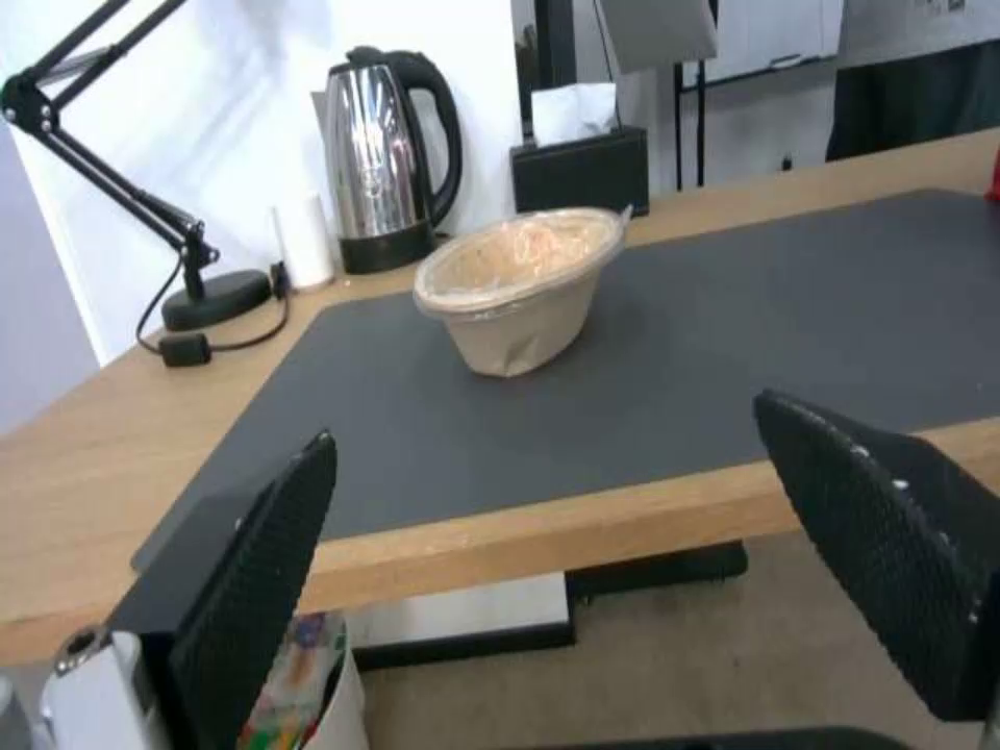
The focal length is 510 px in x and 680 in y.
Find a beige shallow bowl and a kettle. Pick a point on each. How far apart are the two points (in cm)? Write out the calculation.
Beige shallow bowl: at (474, 274), depth ≈ 42.4 cm
Kettle: at (391, 211), depth ≈ 72.5 cm
Difference in the image plane ≈ 17.8 cm
Depth difference = 72.5 - 42.4 = 30.1 cm
Total distance = sqrt(difference in the image plane^2 + depth difference^2) = sqrt(17.8^2 + 30.1^2) = 35.0 cm
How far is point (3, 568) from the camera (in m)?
0.29
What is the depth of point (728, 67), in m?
2.85
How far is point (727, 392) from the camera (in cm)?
30.8
